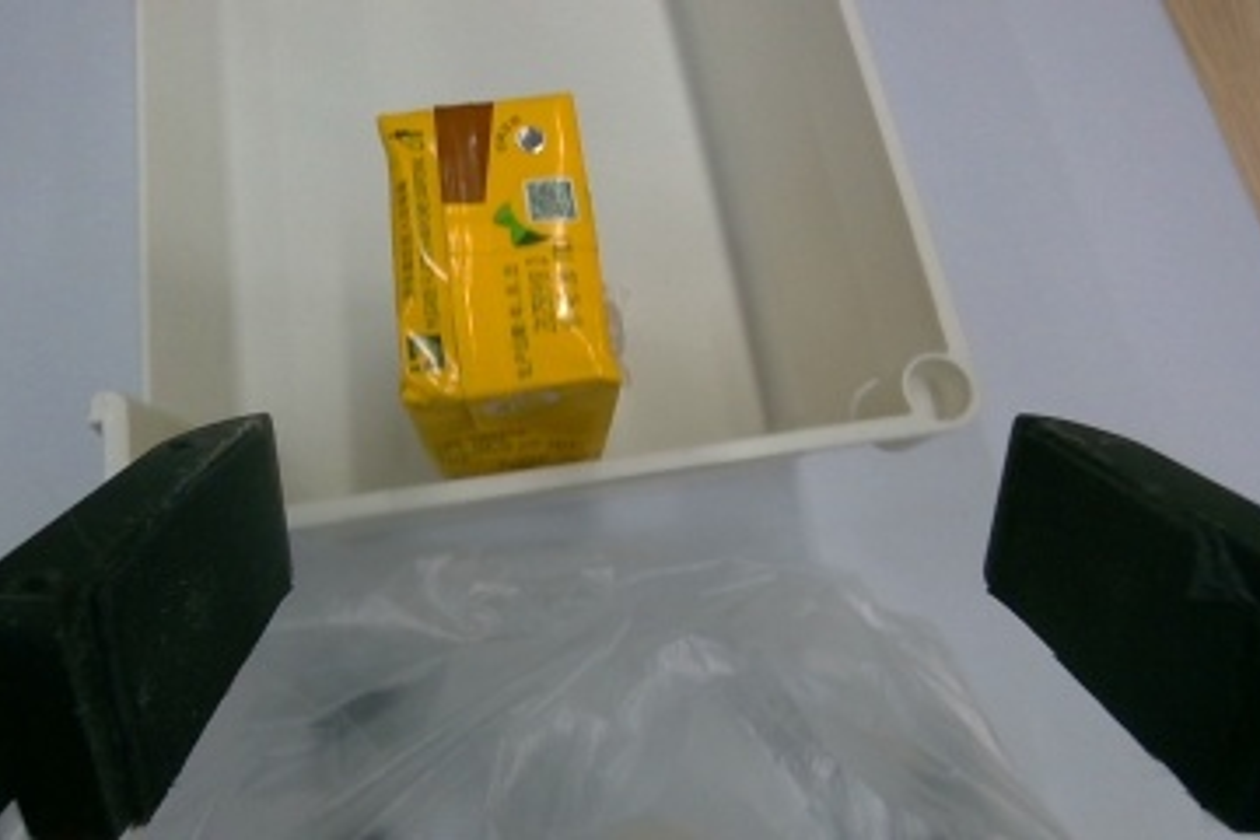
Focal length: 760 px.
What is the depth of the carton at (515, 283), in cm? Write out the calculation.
Real size ≈ 3.9 cm
Opposite edges: (395, 299), (600, 273)
Size in the image = sqrt((600 - 395)^2 + (299 - 273)^2) = 207 px
Depth = focal length * real size / size in the image = 760 * 3.9 / 207 = 14.3 cm
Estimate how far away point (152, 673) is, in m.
0.066
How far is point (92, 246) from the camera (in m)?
0.255
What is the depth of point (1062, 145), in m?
0.297
